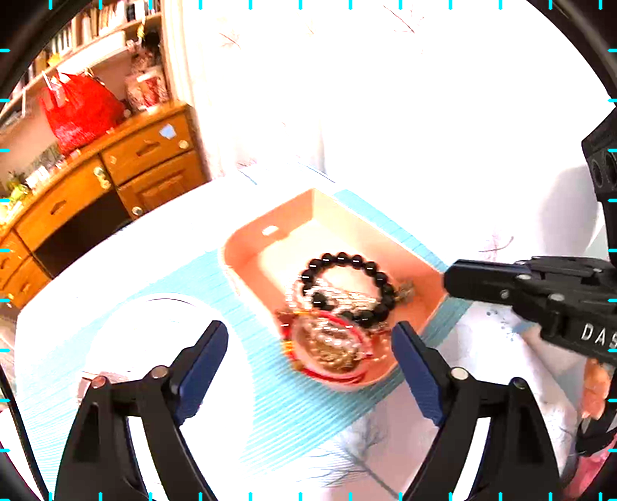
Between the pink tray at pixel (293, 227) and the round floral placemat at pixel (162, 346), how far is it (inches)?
7.6 inches

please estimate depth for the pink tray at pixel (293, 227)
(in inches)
10.7 inches

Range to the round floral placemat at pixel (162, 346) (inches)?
7.4 inches

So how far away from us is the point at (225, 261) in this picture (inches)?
7.6 inches

